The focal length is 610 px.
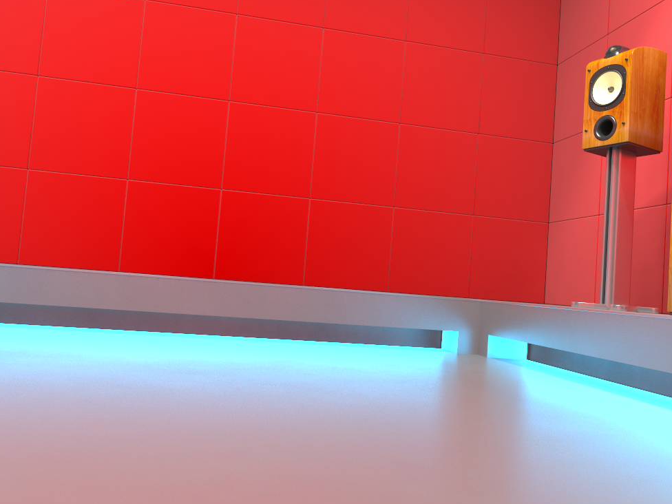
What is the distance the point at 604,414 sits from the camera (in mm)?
1505

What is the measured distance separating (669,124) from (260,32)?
2.18 metres

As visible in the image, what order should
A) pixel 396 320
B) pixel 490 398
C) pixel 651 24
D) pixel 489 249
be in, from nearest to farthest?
pixel 490 398
pixel 396 320
pixel 651 24
pixel 489 249

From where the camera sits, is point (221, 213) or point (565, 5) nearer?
point (221, 213)

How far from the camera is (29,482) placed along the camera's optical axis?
74 cm

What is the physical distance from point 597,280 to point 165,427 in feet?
9.13

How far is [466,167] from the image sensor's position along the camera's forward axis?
12.1ft

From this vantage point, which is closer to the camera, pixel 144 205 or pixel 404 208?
pixel 144 205

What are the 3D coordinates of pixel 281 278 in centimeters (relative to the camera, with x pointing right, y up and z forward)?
(-31, -15, 343)

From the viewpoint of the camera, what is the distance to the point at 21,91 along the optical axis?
3.20 m

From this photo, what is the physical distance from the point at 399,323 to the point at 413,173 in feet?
3.93

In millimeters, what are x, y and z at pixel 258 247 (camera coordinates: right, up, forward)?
(-433, 25, 3416)

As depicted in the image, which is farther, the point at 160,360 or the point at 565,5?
the point at 565,5

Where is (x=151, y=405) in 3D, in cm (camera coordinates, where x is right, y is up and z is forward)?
(-37, -30, 122)

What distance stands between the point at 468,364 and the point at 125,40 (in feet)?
8.14

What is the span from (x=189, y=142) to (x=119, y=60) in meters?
0.58

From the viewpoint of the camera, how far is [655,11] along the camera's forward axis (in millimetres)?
2979

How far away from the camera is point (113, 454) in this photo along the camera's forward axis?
87 centimetres

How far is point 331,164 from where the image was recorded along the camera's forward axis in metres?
3.52

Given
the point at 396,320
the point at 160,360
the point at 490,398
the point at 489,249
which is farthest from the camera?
the point at 489,249

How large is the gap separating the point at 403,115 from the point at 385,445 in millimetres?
2833

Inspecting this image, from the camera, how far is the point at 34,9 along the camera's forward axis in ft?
10.6

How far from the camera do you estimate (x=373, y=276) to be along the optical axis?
11.6 feet
